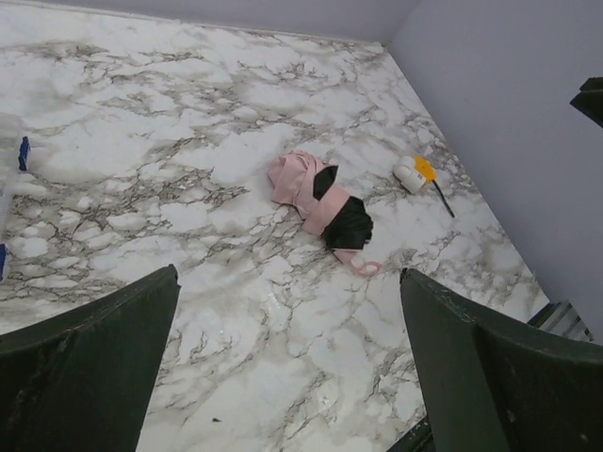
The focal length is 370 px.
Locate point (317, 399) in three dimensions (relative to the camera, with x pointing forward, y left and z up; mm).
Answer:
(429, -15, -198)

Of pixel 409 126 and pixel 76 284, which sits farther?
pixel 409 126

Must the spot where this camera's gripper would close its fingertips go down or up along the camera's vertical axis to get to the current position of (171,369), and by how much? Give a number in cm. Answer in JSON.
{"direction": "down", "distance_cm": 12.2}

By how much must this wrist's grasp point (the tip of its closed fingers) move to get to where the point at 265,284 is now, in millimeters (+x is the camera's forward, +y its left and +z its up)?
(316, 42, -50)

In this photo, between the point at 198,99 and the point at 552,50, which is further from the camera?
the point at 552,50

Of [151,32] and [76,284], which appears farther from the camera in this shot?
[151,32]

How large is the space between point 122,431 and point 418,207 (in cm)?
65.0

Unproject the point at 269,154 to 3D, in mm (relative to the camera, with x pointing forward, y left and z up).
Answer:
(568, 52, 116)

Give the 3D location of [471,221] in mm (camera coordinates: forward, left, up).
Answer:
(753, -343, 18)

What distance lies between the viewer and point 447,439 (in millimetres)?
102

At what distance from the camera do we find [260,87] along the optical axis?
0.63 meters

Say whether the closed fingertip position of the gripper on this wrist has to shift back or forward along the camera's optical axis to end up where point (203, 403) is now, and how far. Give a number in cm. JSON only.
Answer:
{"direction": "forward", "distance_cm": 22.2}

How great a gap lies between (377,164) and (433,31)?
0.41 meters

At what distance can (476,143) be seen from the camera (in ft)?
2.74

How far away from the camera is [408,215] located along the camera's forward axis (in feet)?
2.18

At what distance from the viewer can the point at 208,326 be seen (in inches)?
16.07

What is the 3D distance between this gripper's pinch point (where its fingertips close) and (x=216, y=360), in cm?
28.9

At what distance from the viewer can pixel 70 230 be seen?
0.38 metres

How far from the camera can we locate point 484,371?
0.08m

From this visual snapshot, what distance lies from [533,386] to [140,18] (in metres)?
0.69

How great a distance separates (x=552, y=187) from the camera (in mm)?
743

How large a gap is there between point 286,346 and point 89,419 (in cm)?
36.7

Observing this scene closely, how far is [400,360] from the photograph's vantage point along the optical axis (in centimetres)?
51.2

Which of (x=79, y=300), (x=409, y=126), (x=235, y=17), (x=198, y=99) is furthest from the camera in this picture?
(x=409, y=126)

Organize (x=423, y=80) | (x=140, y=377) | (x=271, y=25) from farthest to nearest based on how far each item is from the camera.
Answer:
(x=423, y=80)
(x=271, y=25)
(x=140, y=377)

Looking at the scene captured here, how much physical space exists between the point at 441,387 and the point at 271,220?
421 millimetres

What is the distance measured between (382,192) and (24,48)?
0.55 meters
